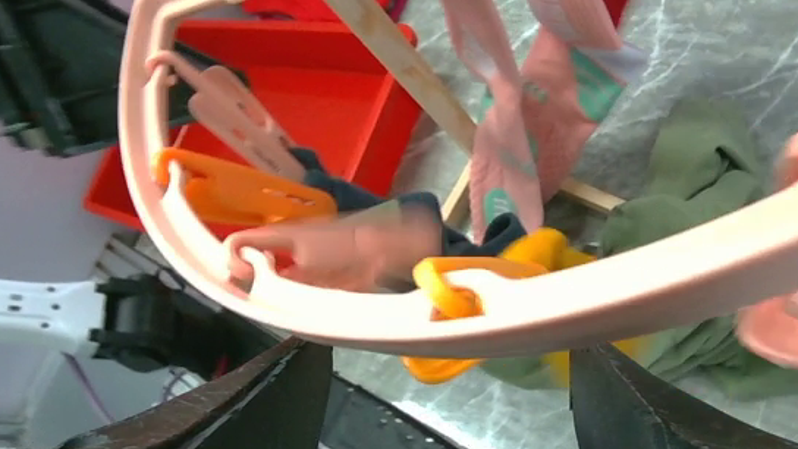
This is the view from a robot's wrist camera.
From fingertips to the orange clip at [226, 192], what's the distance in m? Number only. 0.086
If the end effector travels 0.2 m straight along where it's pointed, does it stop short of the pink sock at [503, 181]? yes
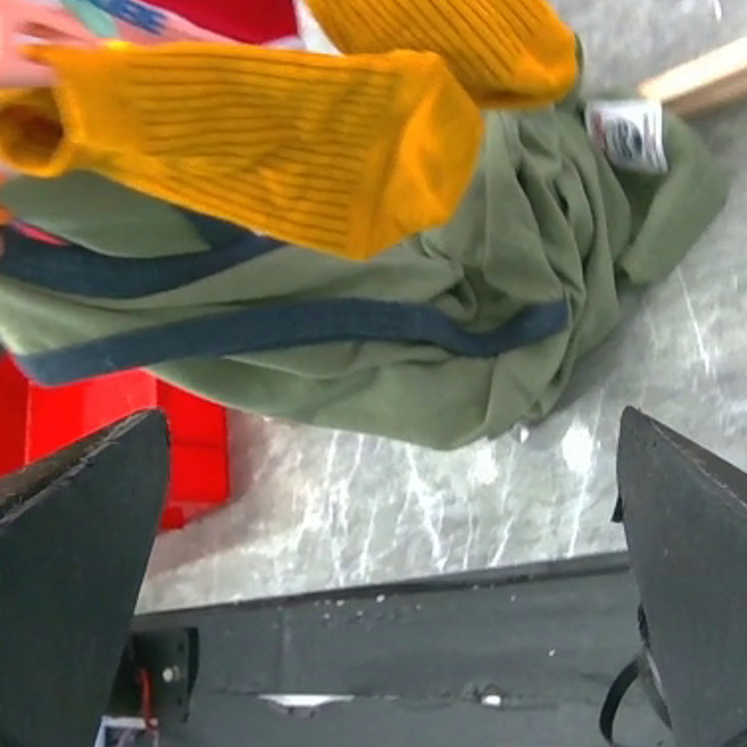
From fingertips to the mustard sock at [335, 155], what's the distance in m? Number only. 0.099
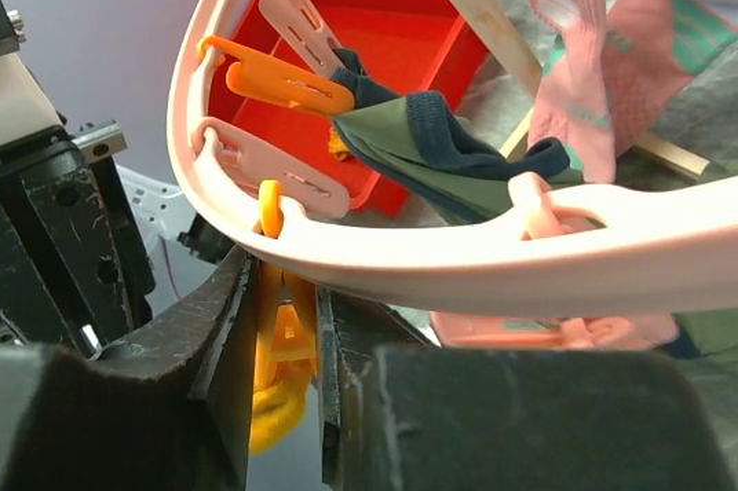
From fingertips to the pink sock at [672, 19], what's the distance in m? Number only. 0.365
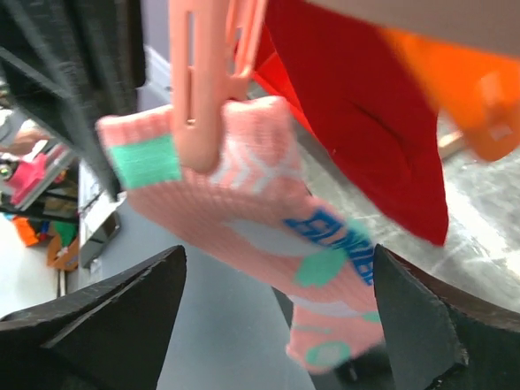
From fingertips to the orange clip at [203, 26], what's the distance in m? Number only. 0.090
